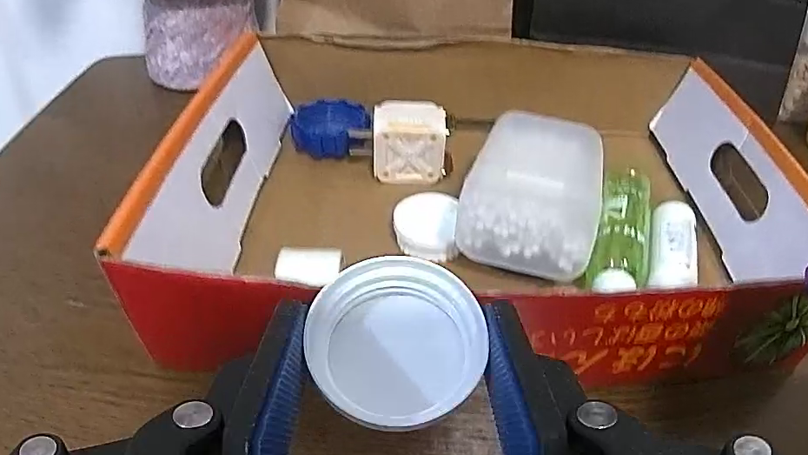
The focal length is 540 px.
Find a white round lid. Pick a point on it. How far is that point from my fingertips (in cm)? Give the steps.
Where the fingertips would meet: pixel (392, 314), depth ≈ 13.1 cm
White round lid: pixel (394, 344), depth ≈ 11.2 cm
Ahead = object depth − fingertip depth = 11.2 − 13.1 = -1.9 cm
Right of the fingertips ≈ 0.0 cm
Down from the fingertips ≈ 0.2 cm
Total distance = √(ahead² + right² + down²) = √((-1.9)² + 0.0² + 0.2²) = 1.9 cm
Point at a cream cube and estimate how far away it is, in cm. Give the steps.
Location: (411, 139)
Opposite edges: (373, 141), (446, 144)
Apparent span = √((446 − 373)² + (144 − 141)²) = 73 px
Actual span ≈ 4.3 cm
Distance from the camera = focal length × actual span / apparent span = 540 × 4.3 / 73 = 31.8 cm
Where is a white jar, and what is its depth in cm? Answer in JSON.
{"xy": [425, 224], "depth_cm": 27.4}
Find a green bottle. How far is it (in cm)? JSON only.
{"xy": [622, 222], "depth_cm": 25.4}
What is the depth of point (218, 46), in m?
0.420
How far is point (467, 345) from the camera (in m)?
0.111
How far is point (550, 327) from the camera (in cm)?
17.7
